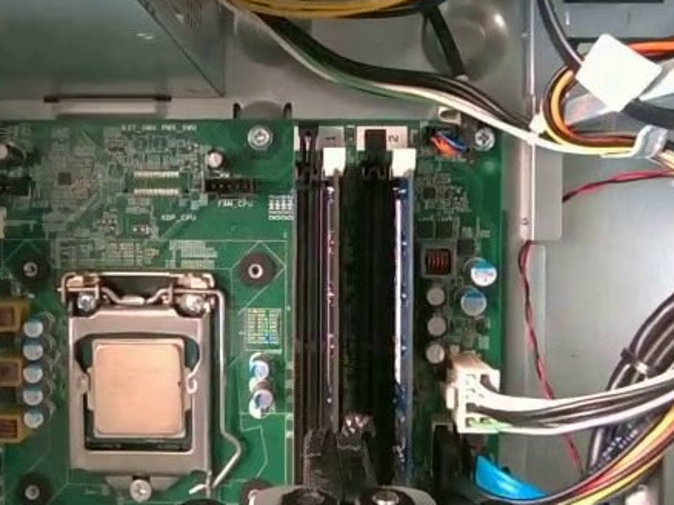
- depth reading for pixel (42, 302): 0.197 metres
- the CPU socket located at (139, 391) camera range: 0.195 metres
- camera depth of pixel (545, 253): 0.216 metres
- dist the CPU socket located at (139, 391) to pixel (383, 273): 0.087 metres
